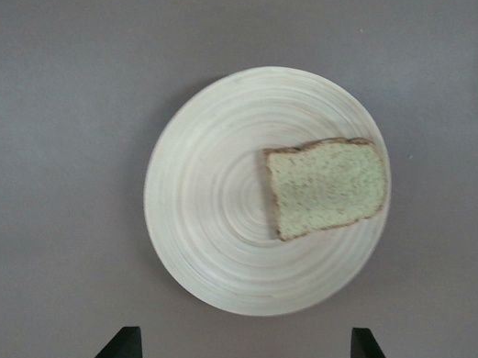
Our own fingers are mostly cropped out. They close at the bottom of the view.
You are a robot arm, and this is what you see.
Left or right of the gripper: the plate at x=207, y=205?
left
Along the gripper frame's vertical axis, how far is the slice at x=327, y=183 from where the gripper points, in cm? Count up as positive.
7.6
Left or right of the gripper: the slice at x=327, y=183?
right
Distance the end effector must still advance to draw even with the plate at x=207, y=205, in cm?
26.7
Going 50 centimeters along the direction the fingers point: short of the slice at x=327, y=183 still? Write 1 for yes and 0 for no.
0
